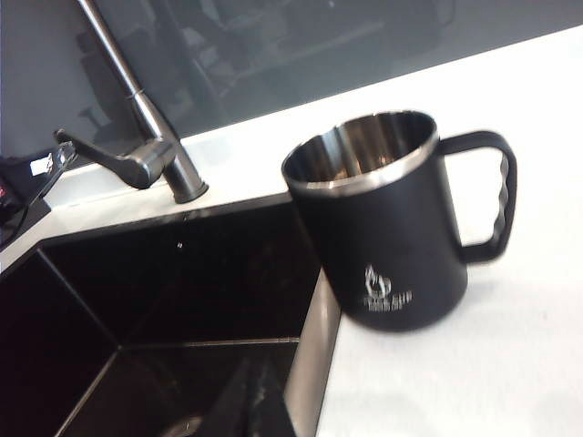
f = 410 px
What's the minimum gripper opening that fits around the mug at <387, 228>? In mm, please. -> 110
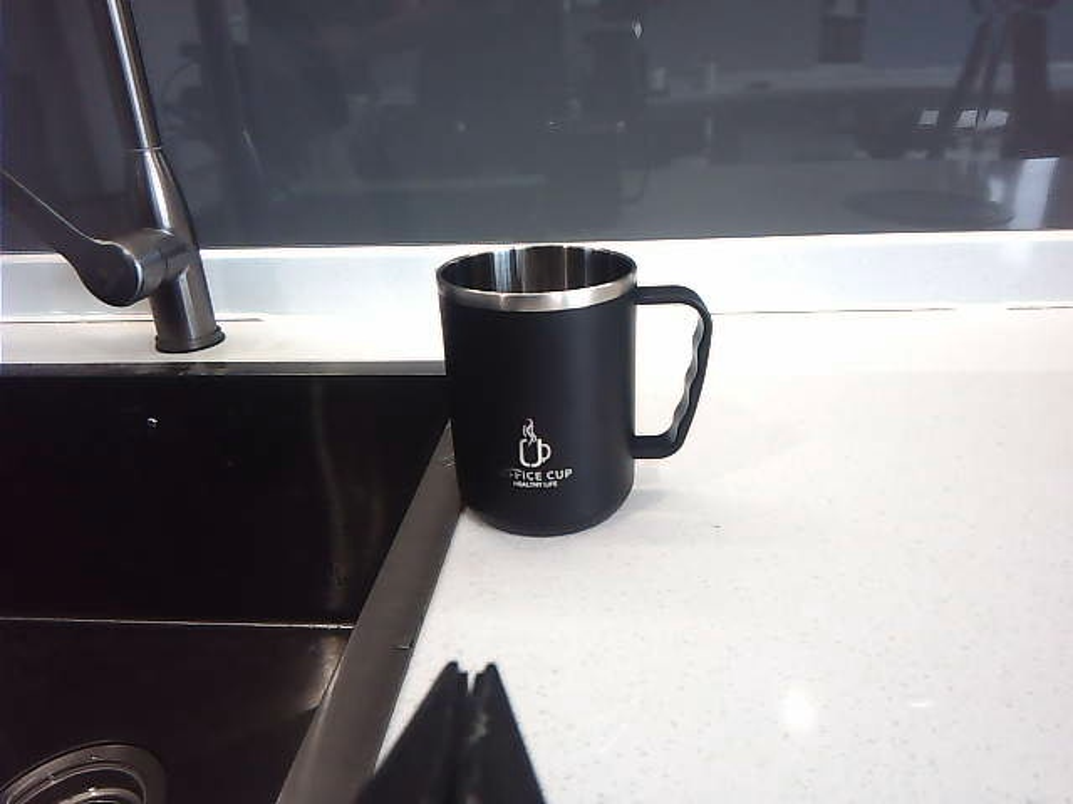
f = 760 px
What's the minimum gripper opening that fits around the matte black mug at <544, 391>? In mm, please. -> 111
